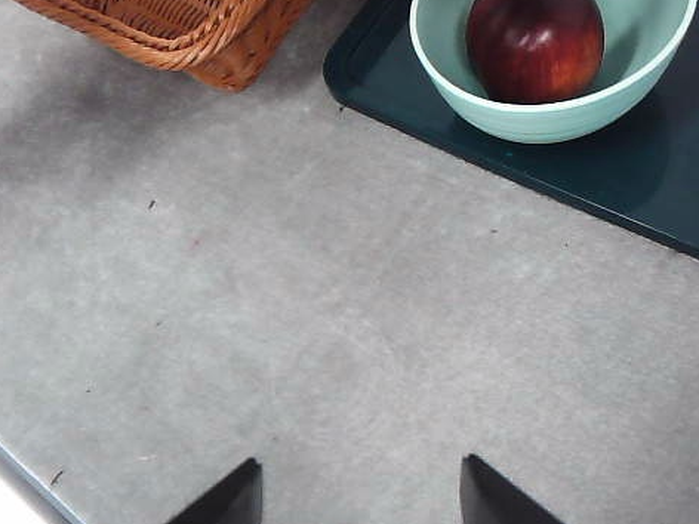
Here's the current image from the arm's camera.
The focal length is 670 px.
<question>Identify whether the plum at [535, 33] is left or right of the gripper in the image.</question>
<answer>Should be right.</answer>
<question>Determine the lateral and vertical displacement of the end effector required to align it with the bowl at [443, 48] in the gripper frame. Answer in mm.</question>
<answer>Move 40 mm right and 77 mm up.</answer>
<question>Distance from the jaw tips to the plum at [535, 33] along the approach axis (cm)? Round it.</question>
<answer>Looks like 21 cm.</answer>
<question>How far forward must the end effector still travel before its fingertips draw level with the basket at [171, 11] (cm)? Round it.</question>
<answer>37 cm from the fingertips.</answer>
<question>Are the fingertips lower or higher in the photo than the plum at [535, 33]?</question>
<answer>The fingertips are lower in the photo.</answer>
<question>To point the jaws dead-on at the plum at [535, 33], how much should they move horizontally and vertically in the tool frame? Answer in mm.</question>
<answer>The gripper should go 75 mm right and 82 mm up.</answer>
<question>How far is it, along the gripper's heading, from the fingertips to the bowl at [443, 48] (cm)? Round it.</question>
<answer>Approximately 24 cm.</answer>
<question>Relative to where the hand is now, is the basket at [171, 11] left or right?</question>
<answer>My answer: left.</answer>
